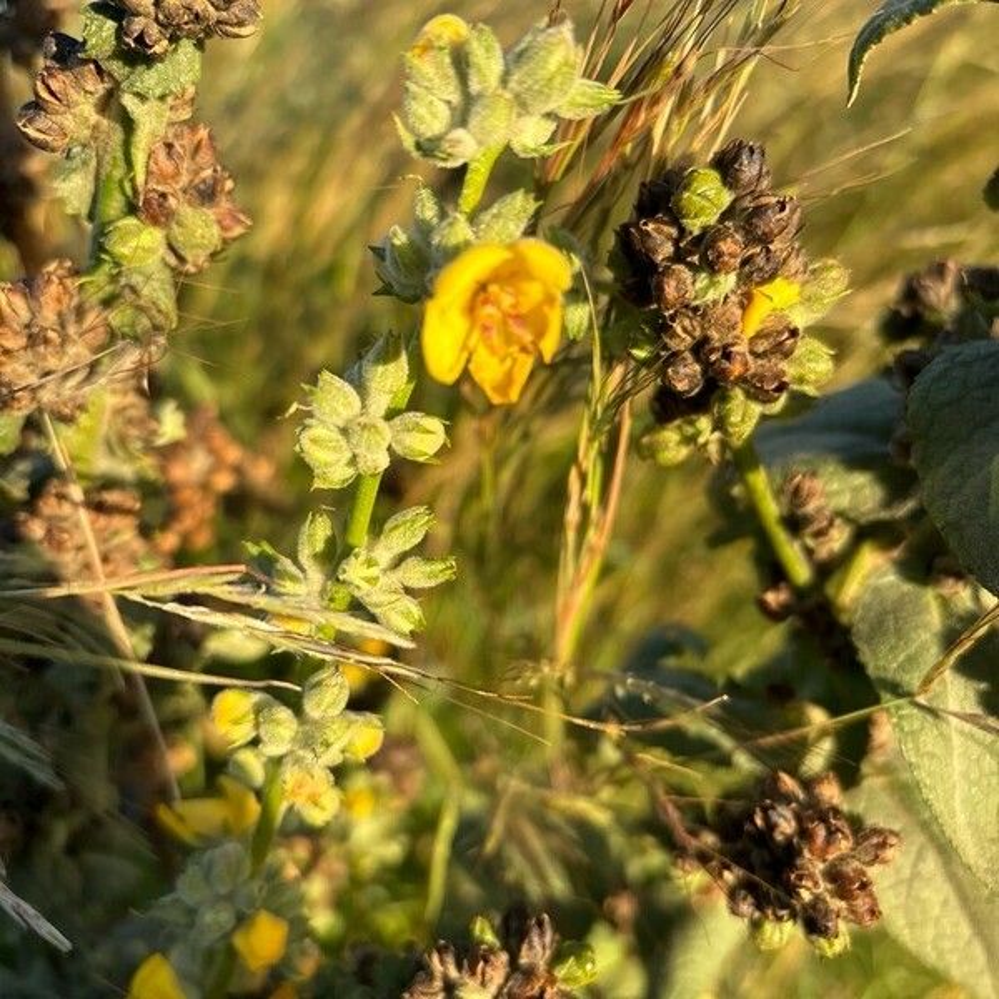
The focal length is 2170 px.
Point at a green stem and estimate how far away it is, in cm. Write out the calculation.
Position in the image: (771, 516)
Edges: (740, 447), (805, 588)
Size in pixels = sqrt((805 - 740)**2 + (588 - 447)**2) = 155 px
True size ~ 2.3 cm
Distance = focal length * true size / size in pixels = 2170 * 2.3 / 155 = 32.2 cm
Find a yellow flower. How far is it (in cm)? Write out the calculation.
Position in the image: (497, 315)
Edges: (447, 383), (546, 243)
Size in pixels = sqrt((546 - 447)**2 + (383 - 243)**2) = 171 px
True size ~ 2.0 cm
Distance = focal length * true size / size in pixels = 2170 * 2.0 / 171 = 25.4 cm
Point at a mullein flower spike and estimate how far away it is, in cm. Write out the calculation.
Position in the image: (721, 297)
Edges: (721, 150), (735, 443)
Size in pixels = sqrt((735 - 721)**2 + (443 - 150)**2) = 293 px
True size ~ 3.9 cm
Distance = focal length * true size / size in pixels = 2170 * 3.9 / 293 = 28.9 cm
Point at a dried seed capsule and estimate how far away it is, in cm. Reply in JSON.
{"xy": [743, 167], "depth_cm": 28.5}
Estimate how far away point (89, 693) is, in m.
0.345
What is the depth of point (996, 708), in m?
0.302
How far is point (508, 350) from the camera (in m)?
0.258
